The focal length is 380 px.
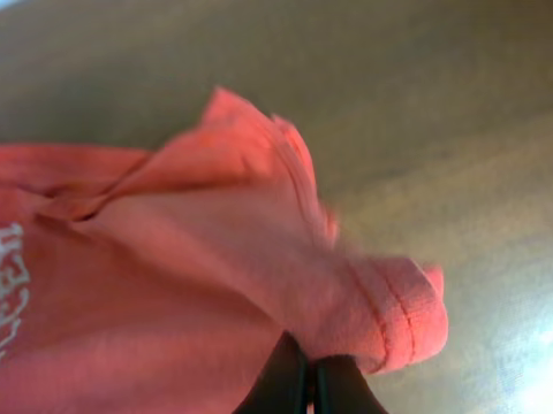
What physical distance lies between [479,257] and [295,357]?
0.32 meters

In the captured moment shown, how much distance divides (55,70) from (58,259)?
9.16 inches

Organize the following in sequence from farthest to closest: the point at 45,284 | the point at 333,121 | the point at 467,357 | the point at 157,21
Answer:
the point at 157,21, the point at 45,284, the point at 333,121, the point at 467,357

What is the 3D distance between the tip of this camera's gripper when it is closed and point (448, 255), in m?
0.29

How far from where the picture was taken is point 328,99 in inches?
15.46

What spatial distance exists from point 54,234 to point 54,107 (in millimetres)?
155

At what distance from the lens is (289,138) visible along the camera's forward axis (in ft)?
1.28

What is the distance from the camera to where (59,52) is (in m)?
0.48

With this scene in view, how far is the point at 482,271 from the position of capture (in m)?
0.33

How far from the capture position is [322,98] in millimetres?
395

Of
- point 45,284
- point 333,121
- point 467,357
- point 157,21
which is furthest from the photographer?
point 157,21

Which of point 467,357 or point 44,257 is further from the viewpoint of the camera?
point 44,257

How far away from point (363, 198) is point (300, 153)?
0.261 ft

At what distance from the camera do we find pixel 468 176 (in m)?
0.35

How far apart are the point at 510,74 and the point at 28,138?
0.55m

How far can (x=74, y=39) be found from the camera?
1.574 ft

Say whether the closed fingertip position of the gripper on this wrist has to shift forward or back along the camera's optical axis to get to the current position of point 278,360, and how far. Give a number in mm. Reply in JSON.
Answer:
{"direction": "back", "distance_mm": 22}

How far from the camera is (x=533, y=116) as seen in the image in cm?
34.2

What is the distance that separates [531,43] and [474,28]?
58mm

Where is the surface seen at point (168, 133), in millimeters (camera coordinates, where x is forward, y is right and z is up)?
(428, -119, 82)

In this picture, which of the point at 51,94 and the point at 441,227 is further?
the point at 51,94

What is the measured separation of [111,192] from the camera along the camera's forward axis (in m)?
0.42

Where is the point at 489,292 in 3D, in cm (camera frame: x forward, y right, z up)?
(32.7, 19.6, -7.9)

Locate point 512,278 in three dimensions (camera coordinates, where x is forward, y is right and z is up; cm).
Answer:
(32.5, 21.7, -6.6)

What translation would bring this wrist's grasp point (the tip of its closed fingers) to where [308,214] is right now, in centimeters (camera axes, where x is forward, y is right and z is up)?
(26.8, 2.3, 2.7)

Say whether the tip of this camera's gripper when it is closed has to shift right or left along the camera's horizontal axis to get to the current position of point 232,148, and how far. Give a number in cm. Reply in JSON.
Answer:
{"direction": "left", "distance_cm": 5.3}

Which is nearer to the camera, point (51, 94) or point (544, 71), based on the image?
point (544, 71)
